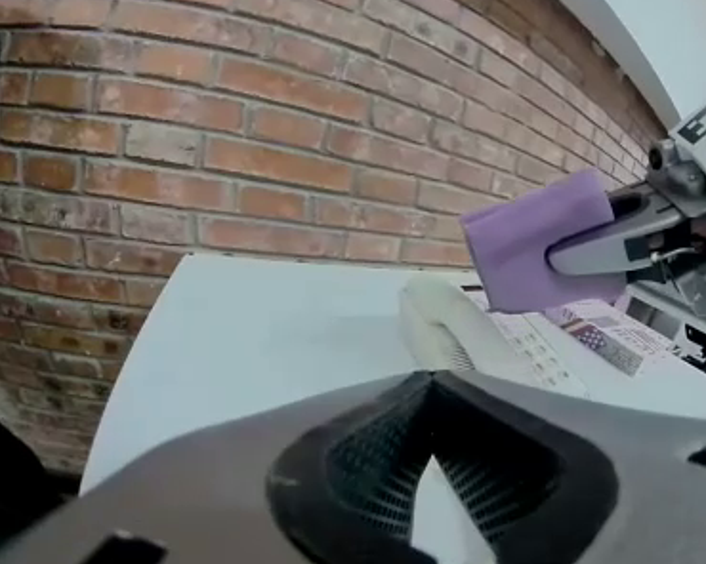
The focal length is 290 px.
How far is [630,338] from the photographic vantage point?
34.0 centimetres

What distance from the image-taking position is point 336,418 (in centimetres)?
8.1

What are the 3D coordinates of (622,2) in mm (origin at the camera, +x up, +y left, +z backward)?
(607, -557, -263)

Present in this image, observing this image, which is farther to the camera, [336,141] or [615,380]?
[336,141]

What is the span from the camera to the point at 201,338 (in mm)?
294

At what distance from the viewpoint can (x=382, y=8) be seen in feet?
1.13

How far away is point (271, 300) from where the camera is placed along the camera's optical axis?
1.283 feet

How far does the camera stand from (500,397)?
0.273 ft

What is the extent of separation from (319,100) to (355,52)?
0.10 meters

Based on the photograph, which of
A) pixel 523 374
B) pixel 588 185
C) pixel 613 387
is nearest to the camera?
pixel 588 185

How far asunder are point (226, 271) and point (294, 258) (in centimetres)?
11.9

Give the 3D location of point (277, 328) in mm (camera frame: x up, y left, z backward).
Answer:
(-53, 86, -338)

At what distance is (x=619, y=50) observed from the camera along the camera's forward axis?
0.39 m

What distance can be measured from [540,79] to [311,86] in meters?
0.52

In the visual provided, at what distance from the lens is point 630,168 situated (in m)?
0.69

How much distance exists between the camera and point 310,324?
0.36m

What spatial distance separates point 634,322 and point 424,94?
23.67 inches

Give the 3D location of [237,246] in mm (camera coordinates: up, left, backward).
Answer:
(53, 189, -472)

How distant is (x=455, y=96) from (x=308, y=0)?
0.31 m

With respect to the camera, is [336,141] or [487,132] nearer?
[336,141]

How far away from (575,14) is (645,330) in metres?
0.73

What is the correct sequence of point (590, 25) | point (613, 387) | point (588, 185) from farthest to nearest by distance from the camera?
1. point (590, 25)
2. point (613, 387)
3. point (588, 185)

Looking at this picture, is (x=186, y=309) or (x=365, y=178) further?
(x=365, y=178)
